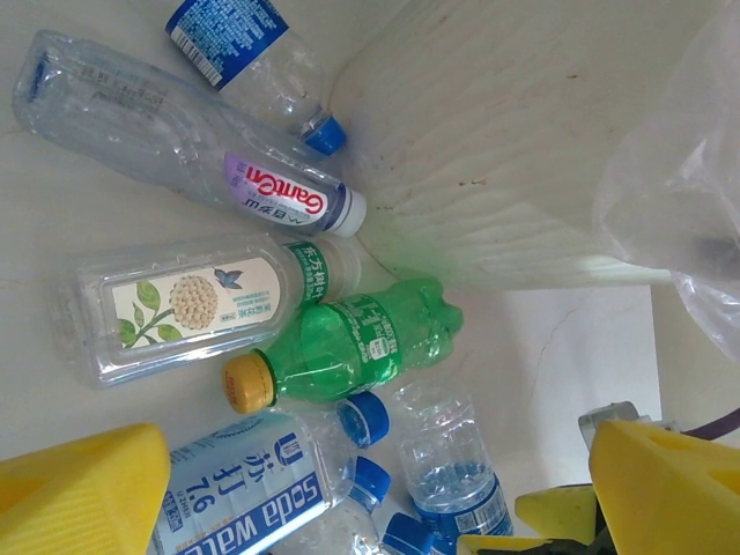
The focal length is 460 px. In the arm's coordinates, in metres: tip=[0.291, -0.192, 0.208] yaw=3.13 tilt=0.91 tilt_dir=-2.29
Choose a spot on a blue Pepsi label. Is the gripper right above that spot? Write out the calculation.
Blue Pepsi label: at (222, 35)
Going straight down, the gripper lands at: (147, 399)
Gap right in the picture ≈ 0.009 m
Gap up in the picture ≈ 0.189 m
Picture right, in the arm's axes = (cos(yaw), sin(yaw)) = (cos(3.13), sin(3.13)) = (-1.000, 0.012)
Picture up, in the arm's axes = (-sin(yaw), cos(yaw)) = (-0.012, -1.000)
Move = gap right · picture right + gap up · picture up = 0.009 · (-1.000, 0.012) + 0.189 · (-0.012, -1.000) = (-0.011, -0.189) m
Goal = tip + move = (0.291, -0.192) + (-0.011, -0.189) = (0.280, -0.381) m
Length of the move = √((-0.011)² + (-0.189)²) = 0.189 m
Lined up (within 0.02 m)? 0.189 ≥ 0.02, so no
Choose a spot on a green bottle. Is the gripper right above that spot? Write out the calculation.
Green bottle: at (342, 347)
Going straight down, the gripper lands at: (147, 399)
Gap right in the picture ≈ 0.085 m
Gap up in the picture ≈ 0.027 m
Picture right, in the arm's axes = (cos(yaw), sin(yaw)) = (cos(3.13), sin(3.13)) = (-1.000, 0.012)
Picture up, in the arm's axes = (-sin(yaw), cos(yaw)) = (-0.012, -1.000)
Move = gap right · picture right + gap up · picture up = 0.085 · (-1.000, 0.012) + 0.027 · (-0.012, -1.000) = (-0.085, -0.026) m
Goal = tip + move = (0.291, -0.192) + (-0.085, -0.026) = (0.206, -0.218) m
Length of the move = √((-0.085)² + (-0.026)²) = 0.089 m
Lined up (within 0.02 m)? 0.089 ≥ 0.02, so no
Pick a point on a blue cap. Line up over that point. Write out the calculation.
Blue cap: at (327, 138)
Going straight down, the gripper lands at: (147, 399)
Gap right in the picture ≈ 0.085 m
Gap up in the picture ≈ 0.159 m
Picture right, in the arm's axes = (cos(yaw), sin(yaw)) = (cos(3.13), sin(3.13)) = (-1.000, 0.012)
Picture up, in the arm's axes = (-sin(yaw), cos(yaw)) = (-0.012, -1.000)
Move = gap right · picture right + gap up · picture up = 0.085 · (-1.000, 0.012) + 0.159 · (-0.012, -1.000) = (-0.087, -0.158) m
Goal = tip + move = (0.291, -0.192) + (-0.087, -0.158) = (0.204, -0.350) m
Length of the move = √((-0.087)² + (-0.158)²) = 0.180 m
Already lined up (within 0.02 m)? 0.180 ≥ 0.02, so no
